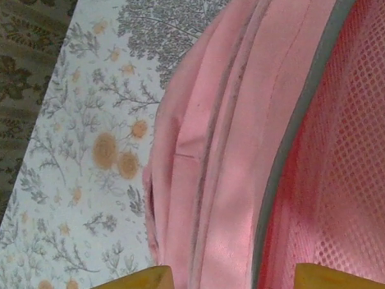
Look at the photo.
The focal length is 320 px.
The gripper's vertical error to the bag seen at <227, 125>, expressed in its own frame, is 0.9 in up.
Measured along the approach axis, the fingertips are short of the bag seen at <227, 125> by 2.9 in.
